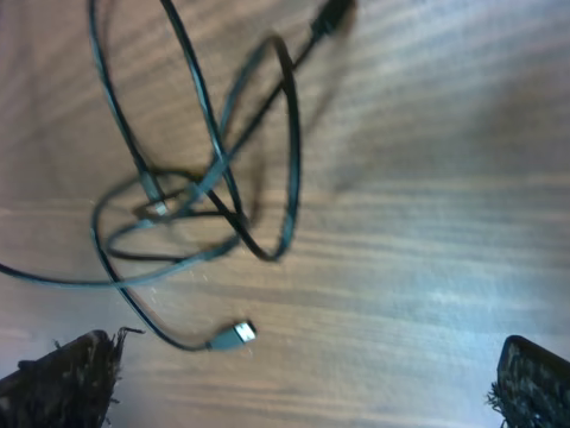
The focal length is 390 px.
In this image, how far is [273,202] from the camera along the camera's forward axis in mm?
243

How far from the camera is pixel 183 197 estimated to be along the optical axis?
27.9cm

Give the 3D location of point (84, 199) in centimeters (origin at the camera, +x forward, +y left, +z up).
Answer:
(33.5, 16.7, 1.3)

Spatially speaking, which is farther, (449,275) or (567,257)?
(449,275)

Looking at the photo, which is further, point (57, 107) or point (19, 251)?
point (19, 251)

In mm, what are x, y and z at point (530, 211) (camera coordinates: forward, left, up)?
(174, -117, 1)

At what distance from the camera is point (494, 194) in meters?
0.179

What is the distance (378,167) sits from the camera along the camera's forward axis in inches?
7.96

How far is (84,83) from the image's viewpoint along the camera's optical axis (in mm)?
283

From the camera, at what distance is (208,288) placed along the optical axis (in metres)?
0.304

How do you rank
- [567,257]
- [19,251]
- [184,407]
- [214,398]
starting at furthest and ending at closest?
[19,251] > [184,407] > [214,398] > [567,257]

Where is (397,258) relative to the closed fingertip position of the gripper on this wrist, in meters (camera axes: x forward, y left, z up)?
(0.122, -0.058, 0.009)

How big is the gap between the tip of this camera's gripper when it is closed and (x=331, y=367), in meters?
0.196

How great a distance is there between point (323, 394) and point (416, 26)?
0.252 m

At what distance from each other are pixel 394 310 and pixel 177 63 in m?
0.200

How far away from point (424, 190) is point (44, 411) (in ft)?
0.574

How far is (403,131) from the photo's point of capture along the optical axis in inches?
7.45

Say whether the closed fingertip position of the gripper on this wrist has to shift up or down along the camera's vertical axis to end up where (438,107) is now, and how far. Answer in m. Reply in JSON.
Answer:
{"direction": "up", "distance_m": 0.085}

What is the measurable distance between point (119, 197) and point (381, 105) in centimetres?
22.0

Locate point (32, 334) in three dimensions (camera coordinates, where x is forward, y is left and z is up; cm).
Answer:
(48.9, 30.5, -14.6)

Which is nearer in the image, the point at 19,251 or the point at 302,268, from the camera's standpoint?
the point at 302,268

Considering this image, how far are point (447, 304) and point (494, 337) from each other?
0.101ft

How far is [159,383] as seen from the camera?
0.393m

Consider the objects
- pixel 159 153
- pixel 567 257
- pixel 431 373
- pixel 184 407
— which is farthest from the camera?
pixel 184 407

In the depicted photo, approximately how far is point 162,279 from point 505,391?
283mm

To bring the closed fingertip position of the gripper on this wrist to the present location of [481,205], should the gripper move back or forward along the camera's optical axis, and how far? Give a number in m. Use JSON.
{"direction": "forward", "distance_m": 0.089}

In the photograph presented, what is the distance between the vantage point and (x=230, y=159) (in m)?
0.245
